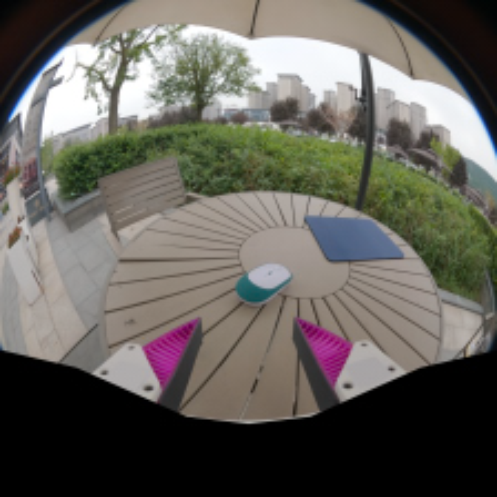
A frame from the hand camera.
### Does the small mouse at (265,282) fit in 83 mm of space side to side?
yes

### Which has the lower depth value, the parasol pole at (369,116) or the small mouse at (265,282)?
Checking the parasol pole at (369,116) against the small mouse at (265,282), the one with less depth is the small mouse.

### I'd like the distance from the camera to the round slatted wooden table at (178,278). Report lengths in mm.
In this image, the depth of the round slatted wooden table at (178,278) is roughly 330 mm.

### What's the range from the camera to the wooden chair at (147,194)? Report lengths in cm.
From the viewpoint of this photo, the wooden chair at (147,194) is 88.5 cm away.

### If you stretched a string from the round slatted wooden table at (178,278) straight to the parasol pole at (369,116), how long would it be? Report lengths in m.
The real-world distance between the round slatted wooden table at (178,278) and the parasol pole at (369,116) is approximately 1.044 m.

